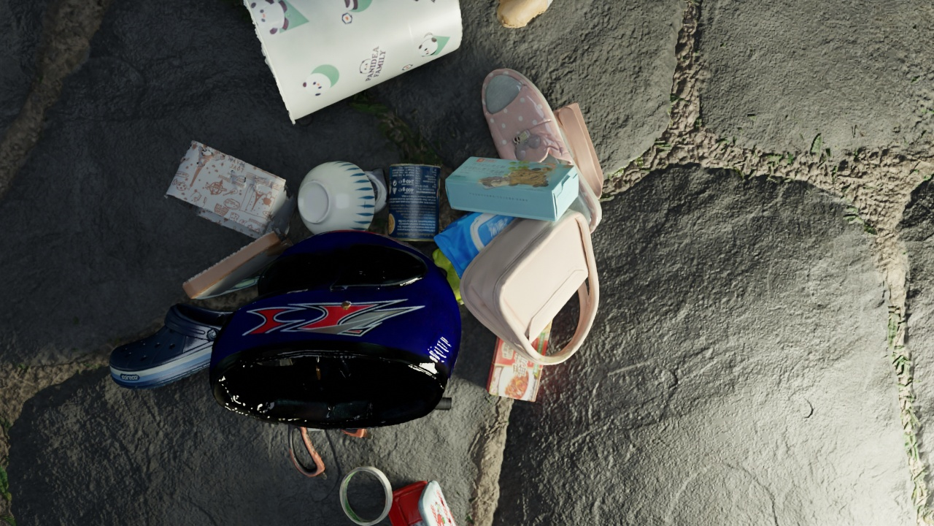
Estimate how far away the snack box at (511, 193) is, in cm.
93.7
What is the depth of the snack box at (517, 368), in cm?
102.8
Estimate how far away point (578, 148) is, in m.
0.962
